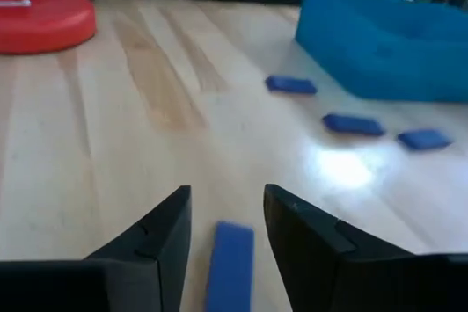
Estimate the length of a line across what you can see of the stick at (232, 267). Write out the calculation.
Physical span: about 2.0 cm
Opposite edges: (210, 265), (252, 269)
Span in the image = sqrt((252 - 210)^2 + (269 - 265)^2) = 42 px
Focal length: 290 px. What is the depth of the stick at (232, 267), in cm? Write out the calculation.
Depth = focal length * physical span / span in the image = 290 * 2.0 / 42 = 13.8 cm
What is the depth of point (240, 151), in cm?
20.4
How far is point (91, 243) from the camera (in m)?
0.136
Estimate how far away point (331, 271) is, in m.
0.064
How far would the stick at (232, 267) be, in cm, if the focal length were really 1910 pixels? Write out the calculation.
Depth = focal length * physical span / span in the image = 1910 * 2.0 / 42 = 91.0 cm
